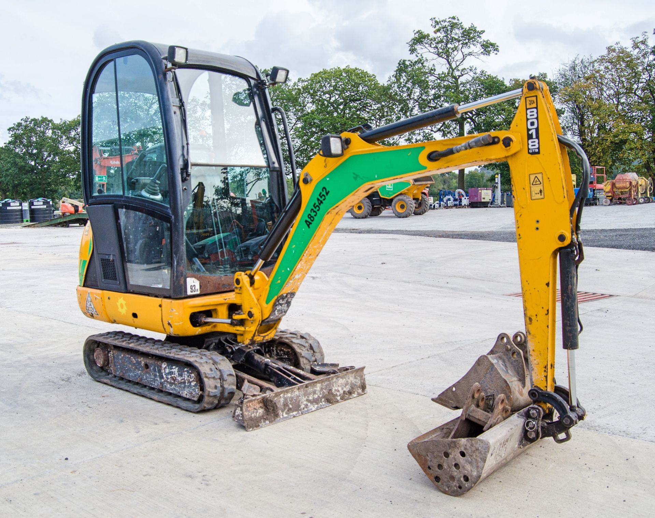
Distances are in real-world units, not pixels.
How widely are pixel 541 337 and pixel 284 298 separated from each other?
219 centimetres

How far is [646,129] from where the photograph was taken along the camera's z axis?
48.5 meters

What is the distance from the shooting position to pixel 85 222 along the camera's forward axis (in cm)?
3769

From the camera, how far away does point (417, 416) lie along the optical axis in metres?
5.00

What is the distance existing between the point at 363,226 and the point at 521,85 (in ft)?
103

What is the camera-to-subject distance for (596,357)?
21.5 ft

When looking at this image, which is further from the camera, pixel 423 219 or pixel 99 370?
pixel 423 219

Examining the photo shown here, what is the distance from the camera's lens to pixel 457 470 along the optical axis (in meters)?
3.64

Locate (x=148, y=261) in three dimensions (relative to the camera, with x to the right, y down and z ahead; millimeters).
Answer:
(-1549, 22, 5543)

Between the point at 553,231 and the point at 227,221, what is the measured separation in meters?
2.87

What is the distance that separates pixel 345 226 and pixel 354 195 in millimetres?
21485

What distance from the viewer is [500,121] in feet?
141

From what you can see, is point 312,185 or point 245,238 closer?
point 312,185

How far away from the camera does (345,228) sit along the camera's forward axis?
2514 centimetres

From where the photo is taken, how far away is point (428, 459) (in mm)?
3789

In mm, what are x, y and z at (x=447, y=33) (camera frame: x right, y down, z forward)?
(9715, -18203, 51812)

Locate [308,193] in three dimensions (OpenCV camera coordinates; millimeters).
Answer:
(-145, -494, 4824)

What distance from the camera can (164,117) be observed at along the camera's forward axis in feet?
16.9

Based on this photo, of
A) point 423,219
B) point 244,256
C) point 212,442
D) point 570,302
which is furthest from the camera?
point 423,219

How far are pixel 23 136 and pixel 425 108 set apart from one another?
1627 inches

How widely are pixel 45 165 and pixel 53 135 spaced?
3.26 m

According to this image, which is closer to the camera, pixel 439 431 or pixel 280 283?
pixel 439 431

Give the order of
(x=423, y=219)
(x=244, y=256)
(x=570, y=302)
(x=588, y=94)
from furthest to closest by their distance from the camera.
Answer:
(x=588, y=94) > (x=423, y=219) > (x=244, y=256) > (x=570, y=302)
